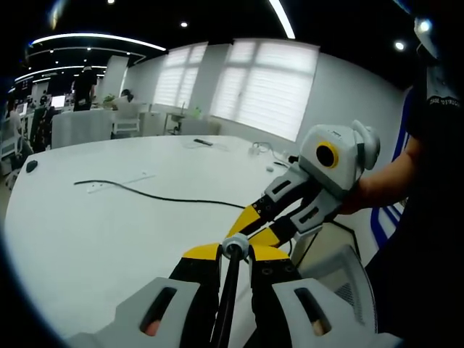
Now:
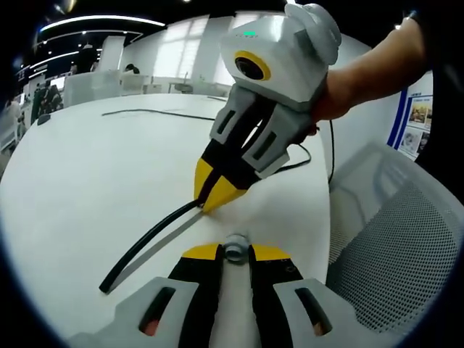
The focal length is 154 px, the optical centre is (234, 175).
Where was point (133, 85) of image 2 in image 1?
[127, 116]
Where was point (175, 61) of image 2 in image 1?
[174, 89]
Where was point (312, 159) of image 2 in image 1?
hidden
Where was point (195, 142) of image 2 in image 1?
[137, 251]
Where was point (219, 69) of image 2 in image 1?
[215, 101]
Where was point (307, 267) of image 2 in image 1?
out of view
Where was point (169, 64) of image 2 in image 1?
[168, 91]
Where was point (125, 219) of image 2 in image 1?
out of view
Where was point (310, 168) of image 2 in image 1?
hidden
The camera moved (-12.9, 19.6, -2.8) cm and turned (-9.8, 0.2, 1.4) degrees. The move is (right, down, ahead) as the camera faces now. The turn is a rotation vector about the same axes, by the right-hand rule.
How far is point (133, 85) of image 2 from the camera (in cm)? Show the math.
In image 1: (127, 116)
Lens distortion: too large to triangulate
Depth ≈ 201.6 cm
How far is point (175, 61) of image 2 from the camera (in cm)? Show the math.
In image 1: (174, 89)
Lens distortion: too large to triangulate
Depth ≈ 296.7 cm
